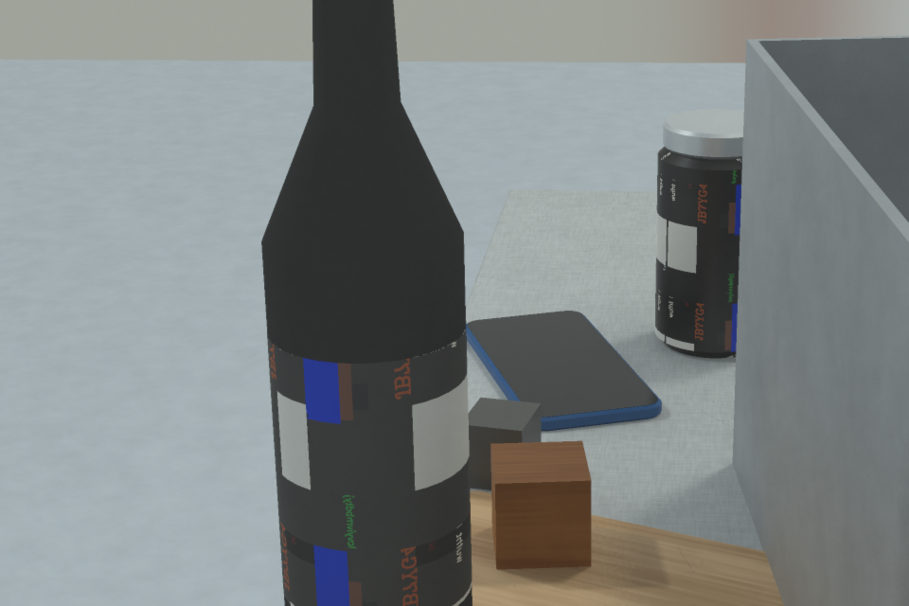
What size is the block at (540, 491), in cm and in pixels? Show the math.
Real size ≈ 5.9 cm
Opposite edges: (539, 442), (543, 568)
Apparent size = √((543 − 539)² + (568 − 442)²) = 126 px
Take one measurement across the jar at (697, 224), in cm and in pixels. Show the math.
Real size ≈ 14.5 cm
Opposite edges: (693, 355), (701, 110)
Apparent size = √((701 − 693)² + (355 − 110)²) = 245 px
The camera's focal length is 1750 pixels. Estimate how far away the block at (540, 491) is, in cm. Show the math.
Depth = focal length × real size ÷ apparent size = 1750 × 5.9 ÷ 126 = 81.9 cm
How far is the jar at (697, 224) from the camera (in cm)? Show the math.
Depth = focal length × real size ÷ apparent size = 1750 × 14.5 ÷ 245 = 103.6 cm
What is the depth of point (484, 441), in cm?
87.1
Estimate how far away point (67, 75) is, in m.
5.31
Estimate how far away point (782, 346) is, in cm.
75.0
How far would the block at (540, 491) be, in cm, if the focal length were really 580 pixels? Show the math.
Depth = focal length × real size ÷ apparent size = 580 × 5.9 ÷ 126 = 27.2 cm
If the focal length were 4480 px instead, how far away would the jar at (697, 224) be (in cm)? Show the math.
Depth = focal length × real size ÷ apparent size = 4480 × 14.5 ÷ 245 = 265.1 cm
